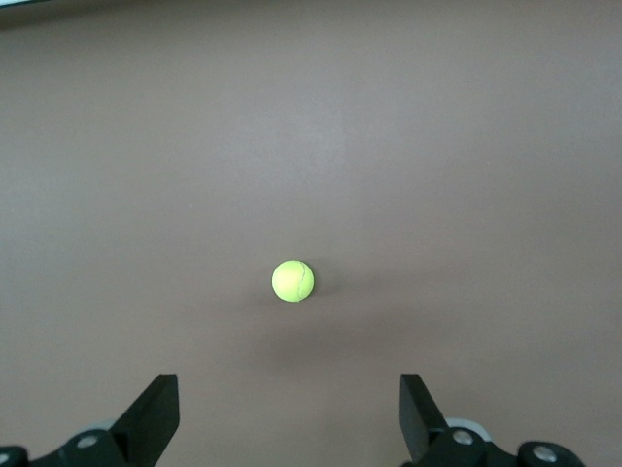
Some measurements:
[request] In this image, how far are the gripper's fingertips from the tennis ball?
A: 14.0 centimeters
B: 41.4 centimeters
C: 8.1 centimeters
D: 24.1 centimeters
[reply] B: 41.4 centimeters
